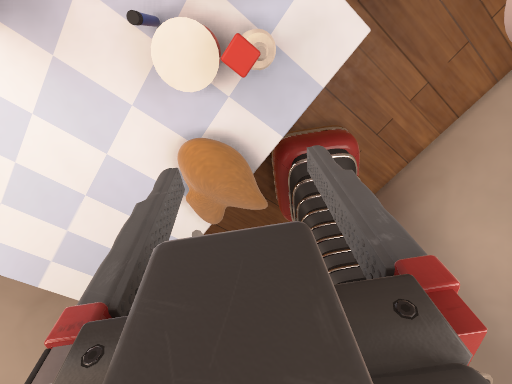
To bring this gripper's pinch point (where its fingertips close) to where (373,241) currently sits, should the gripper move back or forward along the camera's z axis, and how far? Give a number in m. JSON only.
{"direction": "back", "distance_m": 0.080}

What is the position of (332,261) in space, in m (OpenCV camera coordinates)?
(0.292, 0.265, 0.995)

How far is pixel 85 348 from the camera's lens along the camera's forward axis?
57mm

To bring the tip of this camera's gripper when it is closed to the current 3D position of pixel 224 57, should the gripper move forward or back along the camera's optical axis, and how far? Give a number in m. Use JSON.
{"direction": "forward", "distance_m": 0.240}

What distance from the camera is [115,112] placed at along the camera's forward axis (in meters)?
0.666

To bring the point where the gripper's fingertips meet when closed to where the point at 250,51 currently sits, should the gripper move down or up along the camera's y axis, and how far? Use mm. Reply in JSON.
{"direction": "up", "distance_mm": 204}

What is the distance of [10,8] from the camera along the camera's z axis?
544 mm

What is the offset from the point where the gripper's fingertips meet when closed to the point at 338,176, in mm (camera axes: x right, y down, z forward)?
(47, 7, -43)

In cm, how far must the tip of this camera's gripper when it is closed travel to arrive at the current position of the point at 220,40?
55.4

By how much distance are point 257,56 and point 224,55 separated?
5.2cm

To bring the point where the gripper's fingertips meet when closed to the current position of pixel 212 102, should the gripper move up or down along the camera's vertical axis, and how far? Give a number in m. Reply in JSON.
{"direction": "up", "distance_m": 0.216}

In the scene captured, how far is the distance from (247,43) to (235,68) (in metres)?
0.040

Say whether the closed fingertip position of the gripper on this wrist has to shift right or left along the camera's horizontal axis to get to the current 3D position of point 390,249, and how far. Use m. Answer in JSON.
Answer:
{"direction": "right", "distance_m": 0.050}

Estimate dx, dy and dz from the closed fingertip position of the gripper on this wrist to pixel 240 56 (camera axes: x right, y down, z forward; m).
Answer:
(-0.017, -0.197, 0.241)

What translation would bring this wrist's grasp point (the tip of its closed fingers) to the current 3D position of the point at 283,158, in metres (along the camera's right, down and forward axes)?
(0.147, -0.155, 1.155)

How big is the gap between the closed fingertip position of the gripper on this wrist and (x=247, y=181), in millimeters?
564

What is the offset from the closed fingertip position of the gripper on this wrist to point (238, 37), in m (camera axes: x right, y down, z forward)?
(-0.019, -0.219, 0.227)

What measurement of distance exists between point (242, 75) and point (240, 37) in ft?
0.174

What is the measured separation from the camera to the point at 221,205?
78.8 cm

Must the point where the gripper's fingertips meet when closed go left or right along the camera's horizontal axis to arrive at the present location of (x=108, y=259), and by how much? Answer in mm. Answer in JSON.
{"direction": "left", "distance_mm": 47}
